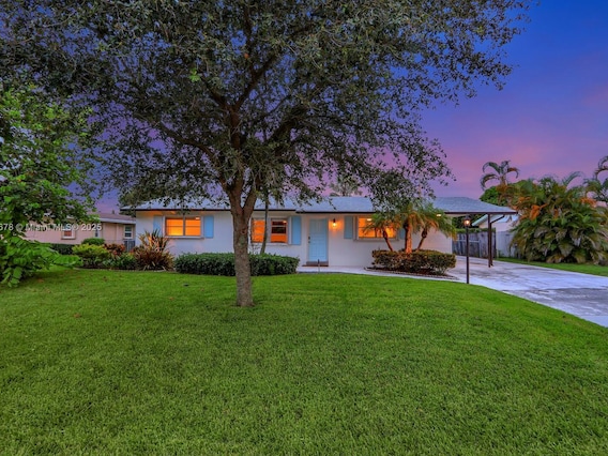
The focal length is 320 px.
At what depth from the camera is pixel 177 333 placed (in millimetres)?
4629

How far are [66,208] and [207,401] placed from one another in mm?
7562

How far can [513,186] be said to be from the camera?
22.2m

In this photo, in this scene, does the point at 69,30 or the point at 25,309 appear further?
the point at 25,309

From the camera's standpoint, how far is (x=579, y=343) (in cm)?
451

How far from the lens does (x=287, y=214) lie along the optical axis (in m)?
14.4

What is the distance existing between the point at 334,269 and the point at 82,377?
1048 cm

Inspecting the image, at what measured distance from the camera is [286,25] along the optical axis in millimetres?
4151

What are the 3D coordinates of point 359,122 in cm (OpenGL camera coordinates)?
(87, 165, -503)

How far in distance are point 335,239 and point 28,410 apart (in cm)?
1262

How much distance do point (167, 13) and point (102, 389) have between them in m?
3.80

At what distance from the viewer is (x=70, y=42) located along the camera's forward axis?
4264 mm

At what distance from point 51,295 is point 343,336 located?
629 cm

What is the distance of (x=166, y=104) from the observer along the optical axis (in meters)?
4.65

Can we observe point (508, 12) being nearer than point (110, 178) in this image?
Yes

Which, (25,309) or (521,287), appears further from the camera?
(521,287)

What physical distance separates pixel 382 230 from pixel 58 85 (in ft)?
36.1

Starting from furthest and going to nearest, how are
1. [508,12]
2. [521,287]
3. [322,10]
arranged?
[521,287], [508,12], [322,10]

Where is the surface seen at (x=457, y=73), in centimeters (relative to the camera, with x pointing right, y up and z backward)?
(253, 254, -527)

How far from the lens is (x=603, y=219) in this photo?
17.0m

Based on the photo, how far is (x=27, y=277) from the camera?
845cm

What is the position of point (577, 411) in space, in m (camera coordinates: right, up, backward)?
(2.39, -1.60, -2.79)

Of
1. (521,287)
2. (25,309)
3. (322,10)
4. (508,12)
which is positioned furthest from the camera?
(521,287)
